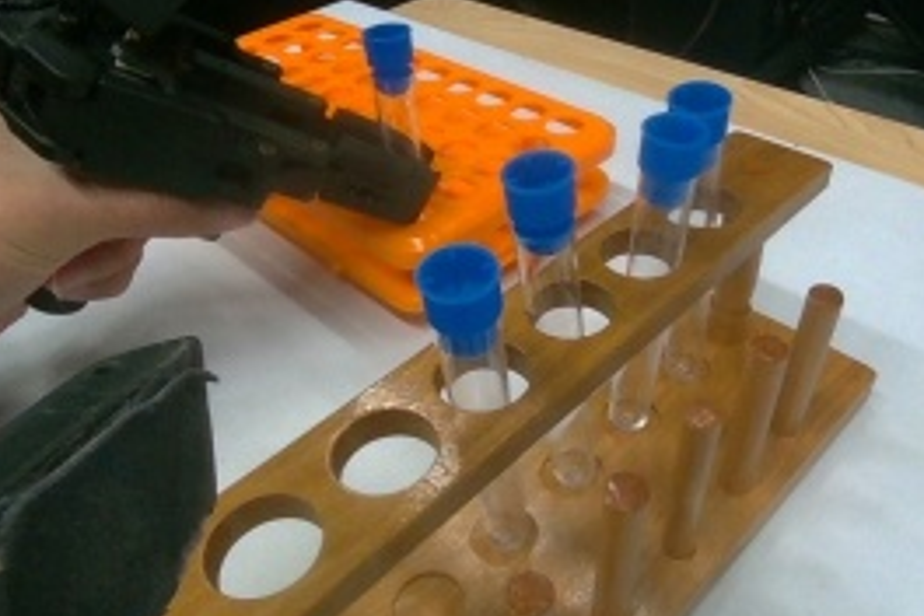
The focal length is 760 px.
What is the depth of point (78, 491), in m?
0.06
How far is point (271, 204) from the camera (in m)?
0.36
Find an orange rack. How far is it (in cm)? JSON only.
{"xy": [491, 120], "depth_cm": 34.8}
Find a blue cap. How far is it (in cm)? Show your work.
Position in the image: (544, 169)
Edges: (539, 152), (539, 250)
Span in the image = 250 - 152 = 98 px
True span ≈ 2.2 cm
Distance from the camera = focal length × true span / span in the image = 760 × 2.2 / 98 = 17.1 cm
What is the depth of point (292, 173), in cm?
24.4
